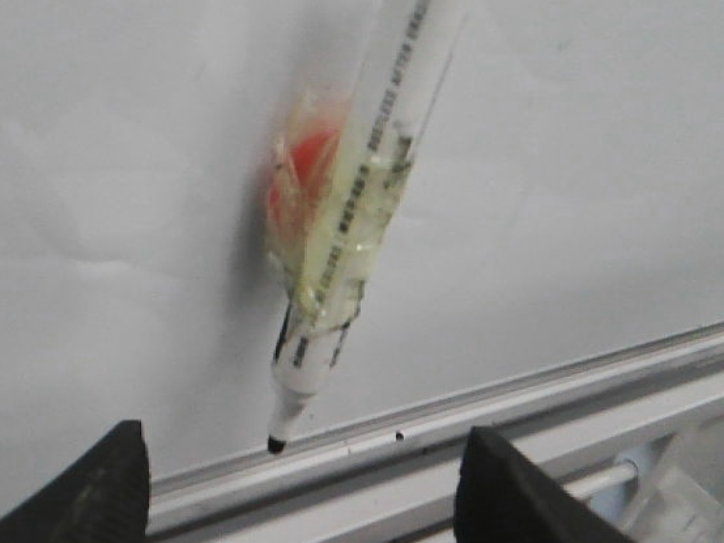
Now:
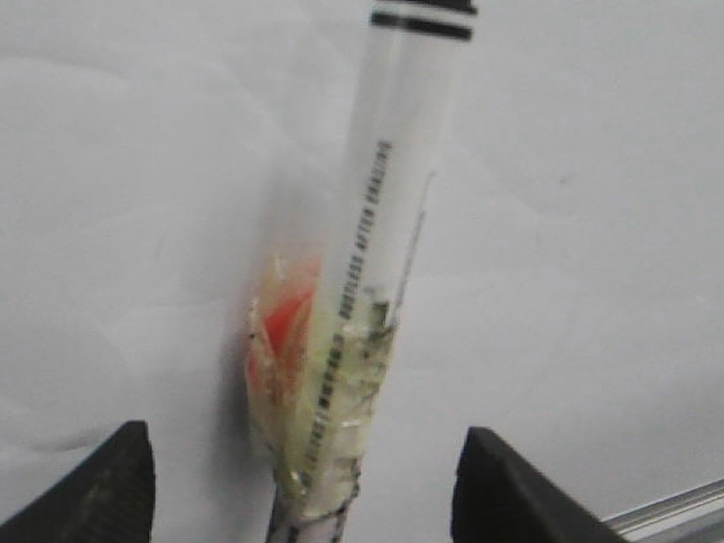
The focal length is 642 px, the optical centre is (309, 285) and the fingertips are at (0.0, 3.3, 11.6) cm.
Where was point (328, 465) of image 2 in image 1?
[340, 284]
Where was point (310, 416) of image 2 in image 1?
[329, 240]
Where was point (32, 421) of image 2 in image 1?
[76, 231]
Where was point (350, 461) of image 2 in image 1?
[359, 282]
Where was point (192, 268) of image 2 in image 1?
[229, 97]
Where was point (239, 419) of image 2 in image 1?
[254, 248]
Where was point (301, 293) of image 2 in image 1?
[330, 127]
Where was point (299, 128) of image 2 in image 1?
out of view
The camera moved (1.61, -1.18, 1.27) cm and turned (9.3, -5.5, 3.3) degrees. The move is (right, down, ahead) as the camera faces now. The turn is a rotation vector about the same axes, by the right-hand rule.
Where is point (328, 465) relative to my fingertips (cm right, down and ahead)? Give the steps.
Match in image 1: (340, 284)
Lens distortion: small
With the camera's turn undone = (340, 284) rotated by (-9.3, 5.5, -3.3) degrees = (406, 386)
Parallax in y = 386 - 465 = -79 px
Pixels from centre = 386 - 285 = 101 px
Depth = (focal length * move down - pixels from centre * move ahead) / parallax = (642 * (-1.18) - 101 * 1.27) / (-79) = (-757.56 - 128.27) / (-79) = -885.83 / (-79) = 11.2 cm
Right of the camera = (x - centre x) * depth / focal length = (328 - 309) * 11.2 / 642 = 0.3 cm
Down from the camera = (y - centre y) * depth / focal length = (465 - 285) * 11.2 / 642 = 3.1 cm
From the fingertips = (right, down, depth) - fingertips = (0.3, 3.1, 11.2) - (0.0, 3.3, 11.6) = (0.3, -0.2, -0.4) cm
If I closed now, would that point be between the fingertips? yes
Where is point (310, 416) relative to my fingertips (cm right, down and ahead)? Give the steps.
Match in image 1: (329, 240)
Lens distortion: small
With the camera's turn undone = (329, 240) rotated by (-9.3, 5.5, -3.3) degrees = (392, 342)
Parallax in x = 392 - 310 = 82 px
Pixels from centre = 392 - 309 = 83 px
Depth = (focal length * move right - pixels from centre * move ahead) / parallax = (642 * 1.61 - 83 * 1.27) / 82 = (1033.62 - 105.41) / 82 = 928.21 / 82 = 11.3 cm
Right of the camera = (x - centre x) * depth / focal length = (310 - 309) * 11.3 / 642 = 0.0 cm
Down from the camera = (y - centre y) * depth / focal length = (416 - 285) * 11.3 / 642 = 2.3 cm
From the fingertips = (right, down, depth) - fingertips = (0.0, 2.3, 11.3) - (0.0, 3.3, 11.6) = (0.0, -1.0, -0.3) cm
If I closed now, would that point be between the fingertips? maybe
